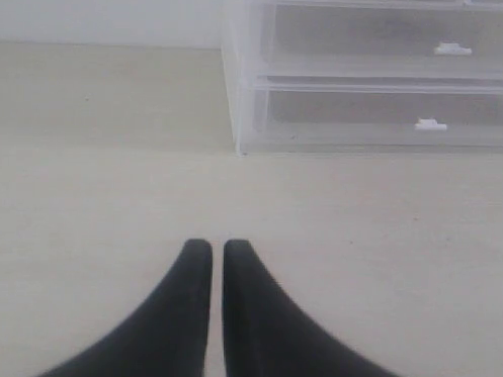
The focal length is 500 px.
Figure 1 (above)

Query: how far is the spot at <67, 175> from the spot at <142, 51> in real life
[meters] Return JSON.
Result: {"estimate_m": 0.265}
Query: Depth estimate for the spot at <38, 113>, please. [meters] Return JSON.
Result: {"estimate_m": 0.501}
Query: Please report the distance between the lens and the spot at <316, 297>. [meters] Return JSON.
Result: {"estimate_m": 0.348}
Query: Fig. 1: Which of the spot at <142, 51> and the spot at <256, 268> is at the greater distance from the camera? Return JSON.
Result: {"estimate": "spot at <142, 51>"}
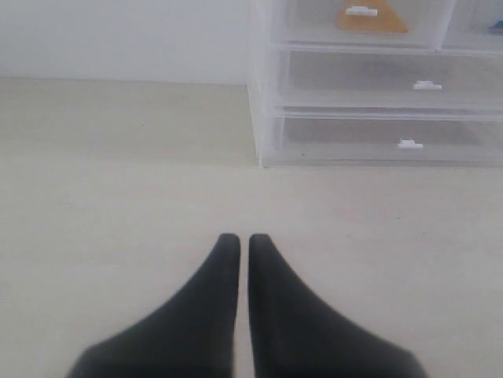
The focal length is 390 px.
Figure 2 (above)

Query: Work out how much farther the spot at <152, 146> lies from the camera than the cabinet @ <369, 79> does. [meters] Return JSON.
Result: {"estimate_m": 0.082}
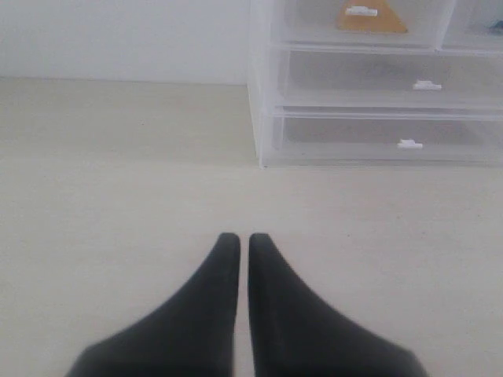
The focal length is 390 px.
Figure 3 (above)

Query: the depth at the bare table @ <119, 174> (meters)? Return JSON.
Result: {"estimate_m": 0.448}
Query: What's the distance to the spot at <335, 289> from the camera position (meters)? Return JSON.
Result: {"estimate_m": 0.331}
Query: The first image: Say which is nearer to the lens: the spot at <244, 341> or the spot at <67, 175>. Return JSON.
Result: {"estimate": "spot at <244, 341>"}
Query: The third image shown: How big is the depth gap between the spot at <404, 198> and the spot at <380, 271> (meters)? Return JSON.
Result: {"estimate_m": 0.088}
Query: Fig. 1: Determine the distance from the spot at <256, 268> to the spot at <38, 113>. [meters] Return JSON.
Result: {"estimate_m": 0.467}
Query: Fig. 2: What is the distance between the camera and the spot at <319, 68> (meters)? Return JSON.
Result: {"estimate_m": 0.411}
